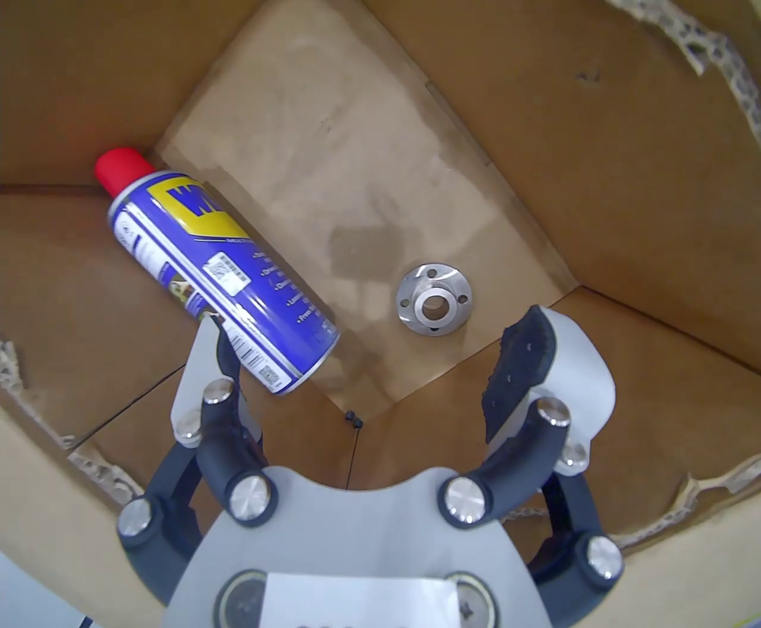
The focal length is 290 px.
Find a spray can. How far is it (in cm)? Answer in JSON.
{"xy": [164, 219], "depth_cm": 16.3}
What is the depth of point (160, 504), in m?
0.066
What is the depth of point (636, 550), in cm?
8.1
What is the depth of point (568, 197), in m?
0.133
